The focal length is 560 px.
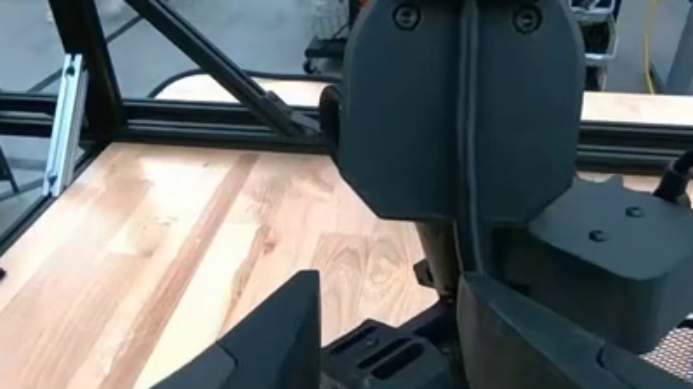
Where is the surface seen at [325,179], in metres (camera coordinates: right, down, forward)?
(-0.021, -0.015, 0.570)

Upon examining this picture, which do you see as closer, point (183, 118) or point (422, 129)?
point (422, 129)

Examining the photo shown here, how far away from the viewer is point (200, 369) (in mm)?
66

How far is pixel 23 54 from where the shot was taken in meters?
3.047

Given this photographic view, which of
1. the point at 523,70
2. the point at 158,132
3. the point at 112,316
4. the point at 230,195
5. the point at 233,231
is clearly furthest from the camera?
the point at 158,132

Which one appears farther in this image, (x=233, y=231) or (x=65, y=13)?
(x=65, y=13)

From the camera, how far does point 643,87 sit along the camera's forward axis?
7.843 feet

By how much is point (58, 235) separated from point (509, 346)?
51.8 cm

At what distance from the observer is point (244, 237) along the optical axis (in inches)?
19.68

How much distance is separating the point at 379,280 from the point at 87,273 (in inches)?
9.68

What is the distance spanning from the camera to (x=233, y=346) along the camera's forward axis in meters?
0.072

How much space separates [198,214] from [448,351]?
0.380 meters

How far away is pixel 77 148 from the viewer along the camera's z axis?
2.070 ft

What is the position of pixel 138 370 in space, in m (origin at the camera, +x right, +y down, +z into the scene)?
(-0.146, 0.123, 0.386)

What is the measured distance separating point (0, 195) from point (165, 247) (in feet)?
6.072

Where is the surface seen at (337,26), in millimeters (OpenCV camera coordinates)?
(-45, -831, 2785)

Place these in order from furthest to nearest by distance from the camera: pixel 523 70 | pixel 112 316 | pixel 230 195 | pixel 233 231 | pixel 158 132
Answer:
pixel 158 132 → pixel 230 195 → pixel 233 231 → pixel 112 316 → pixel 523 70

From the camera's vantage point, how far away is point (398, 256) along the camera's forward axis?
47.5 cm

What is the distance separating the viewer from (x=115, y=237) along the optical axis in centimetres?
50.5

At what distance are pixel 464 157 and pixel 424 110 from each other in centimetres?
1.5

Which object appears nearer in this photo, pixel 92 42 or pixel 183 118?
pixel 92 42

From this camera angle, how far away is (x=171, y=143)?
0.633 meters

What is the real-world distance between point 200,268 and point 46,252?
146mm
